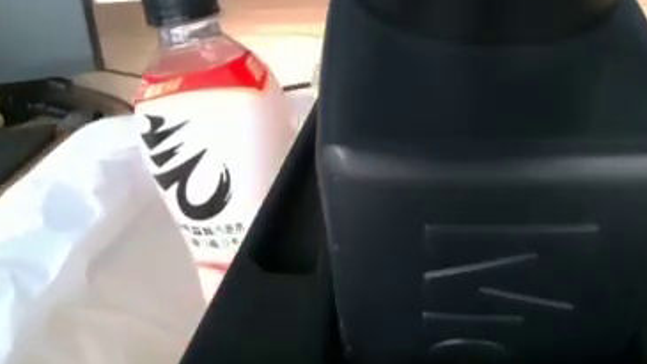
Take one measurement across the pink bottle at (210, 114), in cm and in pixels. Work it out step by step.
True size ≈ 6.2 cm
Edge pixels: (146, 148), (277, 80)
Size in pixels = √((277 − 146)² + (148 − 80)²) = 148 px
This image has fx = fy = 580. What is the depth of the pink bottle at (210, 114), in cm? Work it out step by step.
Depth = focal length × true size / size in pixels = 580 × 6.2 / 148 = 24.3 cm
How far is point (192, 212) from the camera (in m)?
0.251
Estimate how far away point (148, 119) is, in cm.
24.3
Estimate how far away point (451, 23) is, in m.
0.061
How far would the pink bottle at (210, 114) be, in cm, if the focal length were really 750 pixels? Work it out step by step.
Depth = focal length × true size / size in pixels = 750 × 6.2 / 148 = 31.4 cm
